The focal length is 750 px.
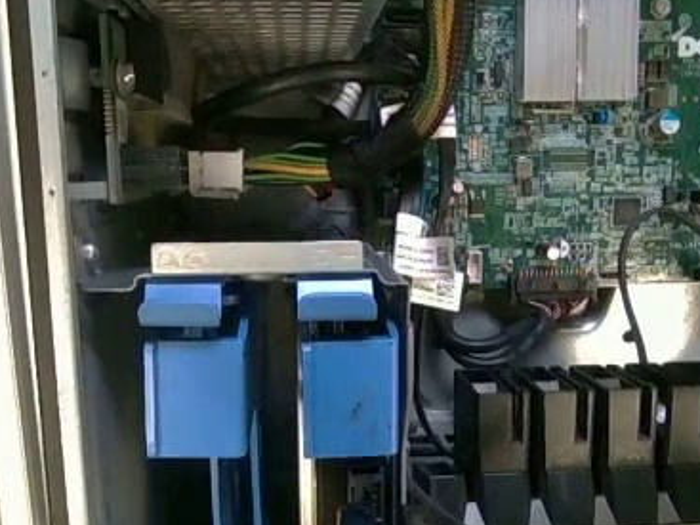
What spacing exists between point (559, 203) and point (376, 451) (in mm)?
171

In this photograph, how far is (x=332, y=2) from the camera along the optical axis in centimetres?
16.5

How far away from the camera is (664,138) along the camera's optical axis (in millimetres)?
300

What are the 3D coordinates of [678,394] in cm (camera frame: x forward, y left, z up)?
(23.5, -10.3, -4.1)

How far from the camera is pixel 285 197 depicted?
0.815 feet

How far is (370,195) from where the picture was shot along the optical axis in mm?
250

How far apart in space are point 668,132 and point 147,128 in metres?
0.205

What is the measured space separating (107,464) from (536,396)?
0.134m

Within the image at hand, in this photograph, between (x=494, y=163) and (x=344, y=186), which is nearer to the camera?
(x=344, y=186)

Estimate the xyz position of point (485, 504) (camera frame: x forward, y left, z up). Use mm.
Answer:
(230, -42, -75)

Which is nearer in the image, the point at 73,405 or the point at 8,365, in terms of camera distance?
the point at 73,405

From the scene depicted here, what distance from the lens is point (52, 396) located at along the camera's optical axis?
5.66 inches

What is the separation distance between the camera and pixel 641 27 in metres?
0.296

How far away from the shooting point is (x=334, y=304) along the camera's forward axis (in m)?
0.156

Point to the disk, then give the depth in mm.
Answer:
(350, 386), 163 mm

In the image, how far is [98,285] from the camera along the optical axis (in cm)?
15.1

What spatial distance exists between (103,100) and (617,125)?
209mm

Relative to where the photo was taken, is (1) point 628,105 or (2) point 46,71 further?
(1) point 628,105
